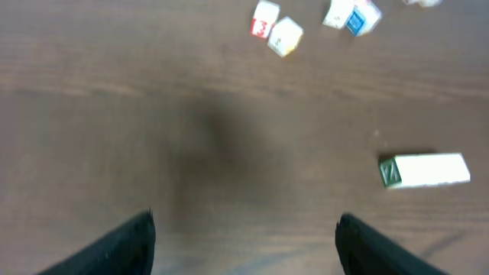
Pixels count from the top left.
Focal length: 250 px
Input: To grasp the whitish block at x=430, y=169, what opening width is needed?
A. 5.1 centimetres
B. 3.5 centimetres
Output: B
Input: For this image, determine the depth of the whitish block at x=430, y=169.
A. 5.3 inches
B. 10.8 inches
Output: B
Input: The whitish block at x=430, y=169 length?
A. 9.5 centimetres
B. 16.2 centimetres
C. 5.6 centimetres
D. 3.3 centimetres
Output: A
